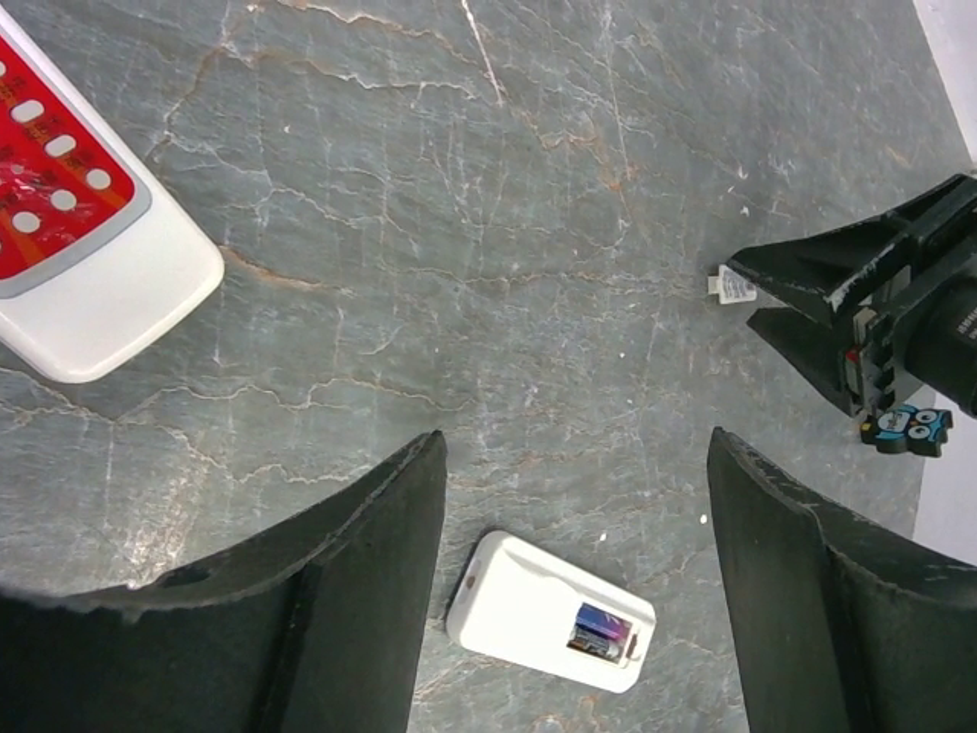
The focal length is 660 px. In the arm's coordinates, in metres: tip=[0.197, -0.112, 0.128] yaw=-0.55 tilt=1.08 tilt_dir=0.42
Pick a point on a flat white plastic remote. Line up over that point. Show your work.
Flat white plastic remote: at (518, 605)
Spot straight below the gripper: (326, 408)
Error right in the image: about 0.073 m
Error up in the image: about -0.089 m
Image right, in the arm's axes = (cos(yaw), sin(yaw)) = (cos(-0.55), sin(-0.55)) = (0.853, -0.523)
Image up, in the arm's axes = (-sin(yaw), cos(yaw)) = (0.523, 0.853)
Move = error right * image right + error up * image up = 0.073 * (0.853, -0.523) + (-0.089) * (0.523, 0.853) = (0.016, -0.114) m
Target = tip + move = (0.197, -0.112) + (0.016, -0.114) = (0.213, -0.226) m
Length of the move = sqrt(0.016^2 + (-0.114)^2) = 0.115 m
Lined up to begin with (within 0.02 m)? 0.115 >= 0.02, so no
